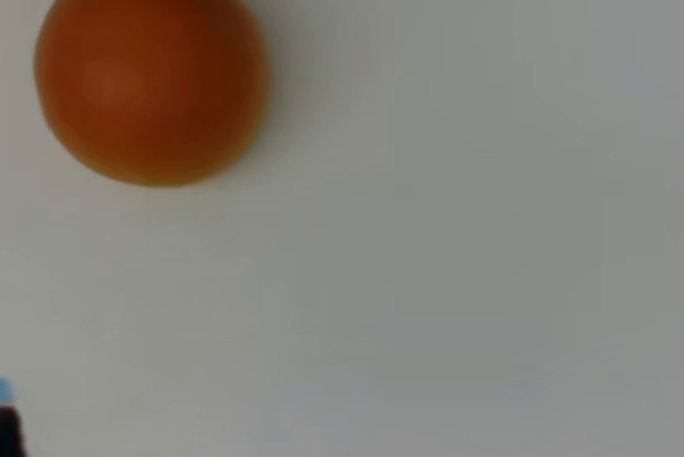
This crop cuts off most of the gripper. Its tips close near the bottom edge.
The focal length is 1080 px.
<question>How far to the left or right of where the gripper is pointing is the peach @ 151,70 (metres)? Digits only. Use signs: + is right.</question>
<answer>-0.069</answer>
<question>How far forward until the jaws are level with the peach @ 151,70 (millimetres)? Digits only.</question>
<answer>183</answer>
